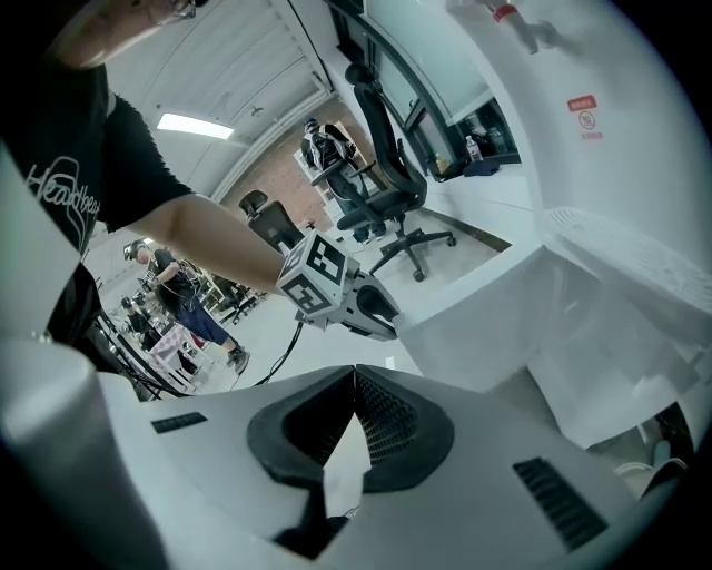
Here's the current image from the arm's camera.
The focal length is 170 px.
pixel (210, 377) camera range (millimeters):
1576
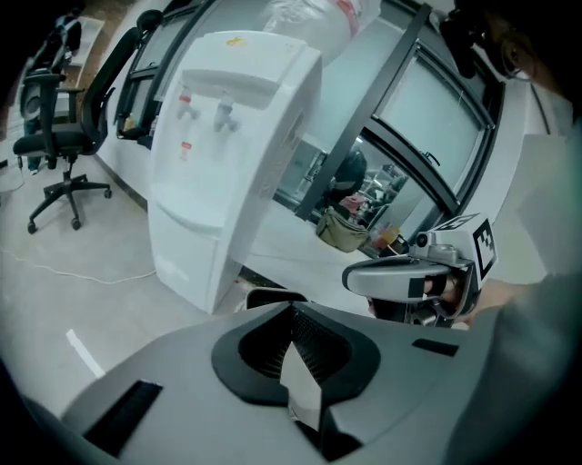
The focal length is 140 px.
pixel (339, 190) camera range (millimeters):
892
